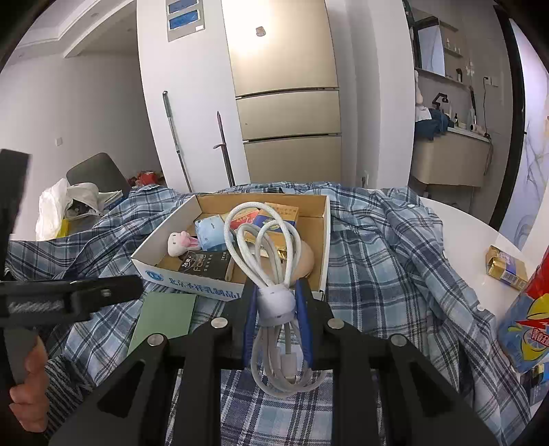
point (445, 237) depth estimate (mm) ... 258
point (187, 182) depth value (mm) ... 1765
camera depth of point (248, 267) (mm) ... 122
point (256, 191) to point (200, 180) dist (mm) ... 1544
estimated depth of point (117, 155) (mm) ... 2284
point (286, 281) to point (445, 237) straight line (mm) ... 304
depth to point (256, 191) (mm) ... 386
